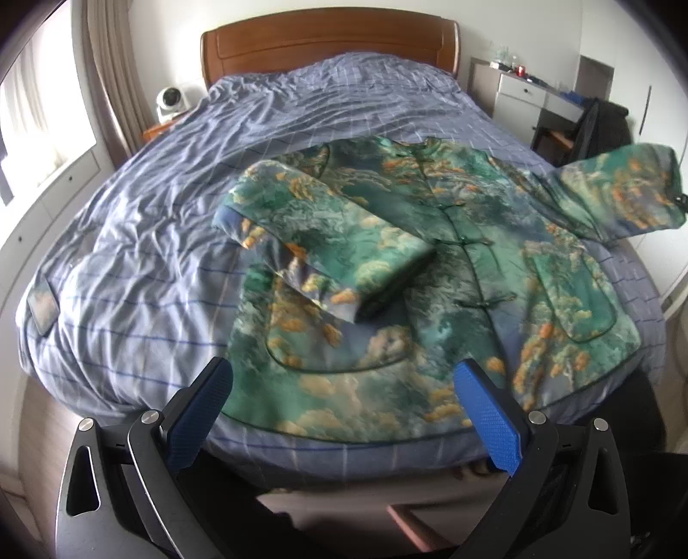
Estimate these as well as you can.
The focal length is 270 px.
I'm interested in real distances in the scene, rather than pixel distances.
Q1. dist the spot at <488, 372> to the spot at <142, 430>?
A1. Straight line: 27.0 cm.

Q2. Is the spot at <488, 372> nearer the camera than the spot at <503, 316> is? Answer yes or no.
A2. yes

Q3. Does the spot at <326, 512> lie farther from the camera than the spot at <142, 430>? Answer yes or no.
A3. yes

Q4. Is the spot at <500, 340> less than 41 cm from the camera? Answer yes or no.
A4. yes

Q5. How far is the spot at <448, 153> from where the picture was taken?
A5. I'd estimate 51.6 cm.

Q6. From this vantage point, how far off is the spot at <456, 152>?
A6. The spot at <456, 152> sits about 51.7 cm away.

